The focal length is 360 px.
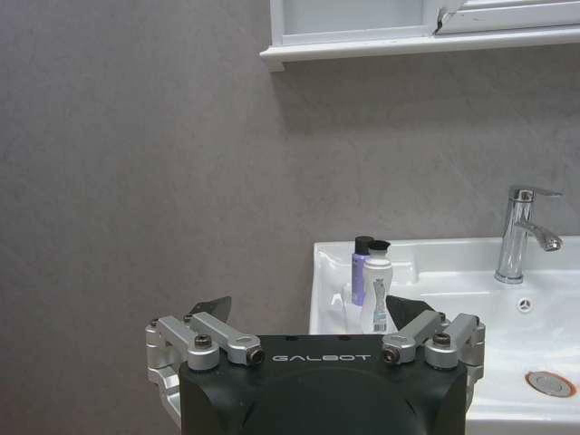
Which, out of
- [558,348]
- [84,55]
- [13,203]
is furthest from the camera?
[13,203]

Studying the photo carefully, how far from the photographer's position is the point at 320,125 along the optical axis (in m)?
0.729

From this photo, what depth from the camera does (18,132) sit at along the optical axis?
0.777m

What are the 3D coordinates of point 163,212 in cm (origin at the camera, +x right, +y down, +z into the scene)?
(-29.1, -2.0, 79.5)

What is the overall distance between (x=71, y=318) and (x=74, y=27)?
0.667 metres

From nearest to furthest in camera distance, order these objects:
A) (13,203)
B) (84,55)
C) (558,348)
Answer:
(558,348), (84,55), (13,203)

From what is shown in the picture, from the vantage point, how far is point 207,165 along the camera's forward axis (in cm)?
76.4

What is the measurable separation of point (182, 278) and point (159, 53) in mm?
489

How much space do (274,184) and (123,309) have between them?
1.588 feet

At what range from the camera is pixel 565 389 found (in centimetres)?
58.4

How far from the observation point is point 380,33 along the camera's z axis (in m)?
0.591

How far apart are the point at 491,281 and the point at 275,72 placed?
0.599 meters

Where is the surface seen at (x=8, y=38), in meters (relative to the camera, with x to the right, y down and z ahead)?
(-0.592, -0.380, 0.734)

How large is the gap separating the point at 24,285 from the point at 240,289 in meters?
0.543

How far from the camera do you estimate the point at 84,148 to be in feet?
2.540

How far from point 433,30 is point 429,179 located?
283mm

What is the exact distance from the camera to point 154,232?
808 millimetres

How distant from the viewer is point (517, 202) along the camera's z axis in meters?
0.653

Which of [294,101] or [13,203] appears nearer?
[294,101]

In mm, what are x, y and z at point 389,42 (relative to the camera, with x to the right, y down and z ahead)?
(156, -293, 581)

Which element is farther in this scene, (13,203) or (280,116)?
(13,203)

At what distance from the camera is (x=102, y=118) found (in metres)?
0.756
